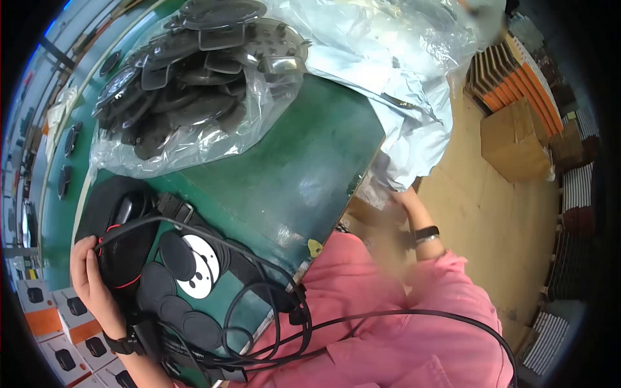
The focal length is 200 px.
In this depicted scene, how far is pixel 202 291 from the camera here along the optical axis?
0.186 m

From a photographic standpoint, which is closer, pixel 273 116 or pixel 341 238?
pixel 273 116

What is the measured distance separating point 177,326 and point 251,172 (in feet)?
0.740

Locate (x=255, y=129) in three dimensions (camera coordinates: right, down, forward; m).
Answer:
(-0.052, -0.074, 0.204)

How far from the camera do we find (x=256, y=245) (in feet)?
0.667

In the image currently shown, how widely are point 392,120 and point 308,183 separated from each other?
0.138 meters

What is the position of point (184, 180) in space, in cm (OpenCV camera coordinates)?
(-14.3, -2.1, 21.0)

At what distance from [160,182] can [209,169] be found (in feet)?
0.241

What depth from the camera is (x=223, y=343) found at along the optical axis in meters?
0.157

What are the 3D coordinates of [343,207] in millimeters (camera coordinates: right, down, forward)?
(43, 10, 211)

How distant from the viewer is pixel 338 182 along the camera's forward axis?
21.3 cm

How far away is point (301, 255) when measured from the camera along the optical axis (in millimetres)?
204

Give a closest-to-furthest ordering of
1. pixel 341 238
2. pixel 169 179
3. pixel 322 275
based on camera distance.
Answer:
pixel 169 179 → pixel 322 275 → pixel 341 238

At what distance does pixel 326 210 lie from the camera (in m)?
0.209

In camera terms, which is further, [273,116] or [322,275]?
[322,275]

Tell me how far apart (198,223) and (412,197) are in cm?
40.3

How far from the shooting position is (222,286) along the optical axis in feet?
0.631

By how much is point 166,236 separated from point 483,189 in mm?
1658

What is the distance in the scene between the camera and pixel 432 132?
11.12 inches

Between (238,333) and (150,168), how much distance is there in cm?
22.1

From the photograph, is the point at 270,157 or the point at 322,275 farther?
the point at 322,275

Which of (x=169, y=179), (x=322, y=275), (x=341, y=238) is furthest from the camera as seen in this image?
(x=341, y=238)

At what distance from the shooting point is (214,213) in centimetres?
20.6
